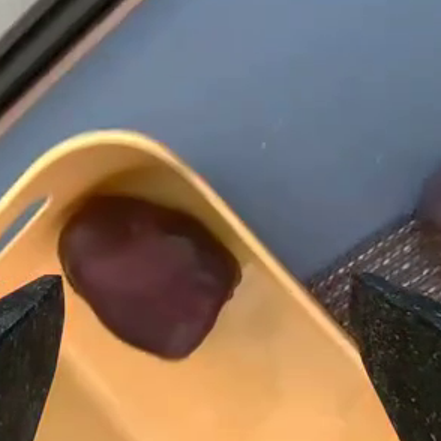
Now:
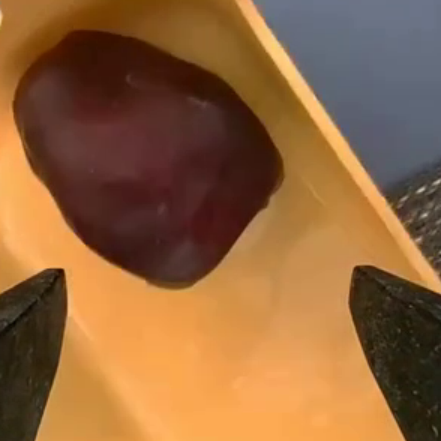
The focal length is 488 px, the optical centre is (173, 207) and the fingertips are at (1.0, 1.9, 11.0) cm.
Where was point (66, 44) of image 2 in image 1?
[88, 206]
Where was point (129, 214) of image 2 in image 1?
[142, 313]
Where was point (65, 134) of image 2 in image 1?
[95, 266]
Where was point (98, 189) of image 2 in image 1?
[119, 299]
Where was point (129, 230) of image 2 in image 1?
[143, 323]
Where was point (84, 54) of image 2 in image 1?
[102, 214]
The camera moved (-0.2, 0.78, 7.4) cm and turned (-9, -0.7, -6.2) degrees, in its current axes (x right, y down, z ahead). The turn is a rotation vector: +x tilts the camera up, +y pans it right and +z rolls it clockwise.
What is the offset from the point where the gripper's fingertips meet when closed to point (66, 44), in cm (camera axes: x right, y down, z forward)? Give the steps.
In image 1: (88, 206)
Lens distortion: small
Without the rotation = (88, 206) rotated by (9, 0.7, 6.2) degrees = (98, 120)
Disparity in y = 120 - 44 = 76 px
Pixels from centre = 120 - 207 = -87 px
Depth = (focal length * move down - pixels from centre * move ahead) / disparity = (488 * 0.78 - (-87) * 7.4) / 76 = (380.64 - (-643.8)) / 76 = 1024.44 / 76 = 13.5 cm
Right of the camera = (x - centre x) * depth / focal length = (66 - 173) * 13.5 / 488 = -3.0 cm
Down from the camera = (y - centre y) * depth / focal length = (44 - 207) * 13.5 / 488 = -4.5 cm
Offset = (right, down, depth) - fingertips = (-3.0, -4.5, 13.5) - (1.0, 1.9, 11.0) = (-4.0, -6.4, 2.5) cm
If I closed now, would that point be between the fingertips? no
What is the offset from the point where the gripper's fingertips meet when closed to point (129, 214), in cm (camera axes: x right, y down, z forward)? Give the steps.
In image 1: (142, 313)
Lens distortion: small, but the shift is too small to rely on once the turn is undone
Depth by eye ~ 12.2 cm
Right of the camera = (x - centre x) * depth / focal length = (129 - 173) * 12.2 / 488 = -1.1 cm
Down from the camera = (y - centre y) * depth / focal length = (214 - 207) * 12.2 / 488 = 0.2 cm
Offset = (right, down, depth) - fingertips = (-1.1, 0.2, 12.2) - (1.0, 1.9, 11.0) = (-2.1, -1.7, 1.2) cm
If I closed now, would that point be between the fingertips? no
